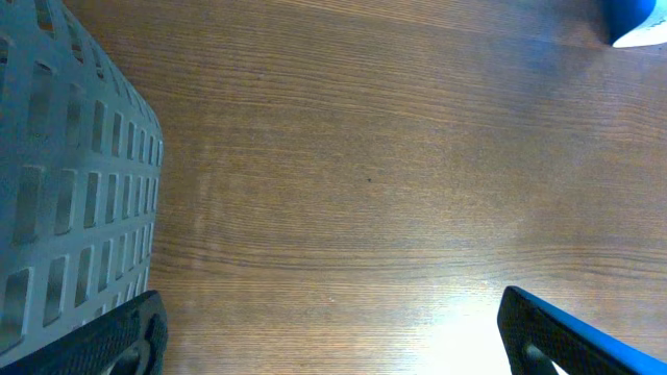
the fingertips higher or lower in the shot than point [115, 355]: Higher
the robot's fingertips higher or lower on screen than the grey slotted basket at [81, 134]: Lower
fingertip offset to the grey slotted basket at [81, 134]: Left: 11.1 centimeters, then up: 2.8 centimeters, then forward: 7.3 centimeters
